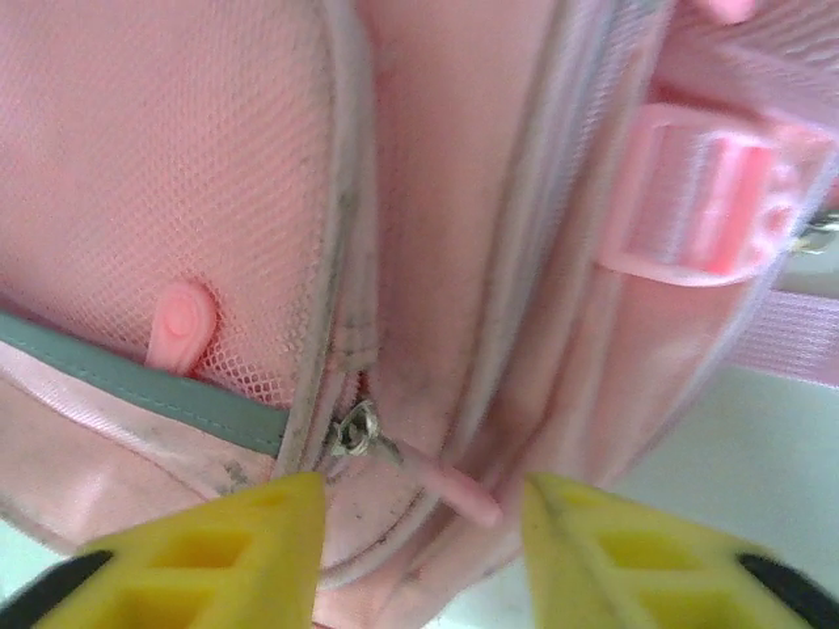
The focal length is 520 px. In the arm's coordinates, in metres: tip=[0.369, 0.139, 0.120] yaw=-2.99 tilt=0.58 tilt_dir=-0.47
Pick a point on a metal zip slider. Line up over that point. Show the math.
Metal zip slider: pixel (357, 430)
Where the gripper would land: (424, 498)
Error right in the image ≈ -0.017 m
Error up in the image ≈ 0.009 m
Image right, in the arm's axes = (cos(yaw), sin(yaw)) = (cos(-2.99), sin(-2.99)) = (-0.989, -0.151)
Image up, in the arm's axes = (-sin(yaw), cos(yaw)) = (0.151, -0.989)
Move = error right · image right + error up · image up = -0.017 · (-0.989, -0.151) + 0.009 · (0.151, -0.989) = (0.018, -0.006) m
New position = tip + move = (0.369, 0.139) + (0.018, -0.006) = (0.387, 0.133) m
Length of the move = √(0.018² + (-0.006)²) = 0.019 m
Lined up before the move (within 0.02 m)? 0.019 < 0.02, so yes
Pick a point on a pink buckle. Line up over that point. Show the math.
Pink buckle: pixel (713, 198)
Where the gripper would land: (424, 498)
Error right in the image ≈ 0.043 m
Error up in the image ≈ 0.055 m
Image right, in the arm's axes = (cos(yaw), sin(yaw)) = (cos(-2.99), sin(-2.99)) = (-0.989, -0.151)
Image up, in the arm's axes = (-sin(yaw), cos(yaw)) = (0.151, -0.989)
Move = error right · image right + error up · image up = 0.043 · (-0.989, -0.151) + 0.055 · (0.151, -0.989) = (-0.034, -0.061) m
New position = tip + move = (0.369, 0.139) + (-0.034, -0.061) = (0.335, 0.078) m
Length of the move = √((-0.034)² + (-0.061)²) = 0.070 m
Lined up before the move (within 0.02 m)? 0.070 ≥ 0.02, so no
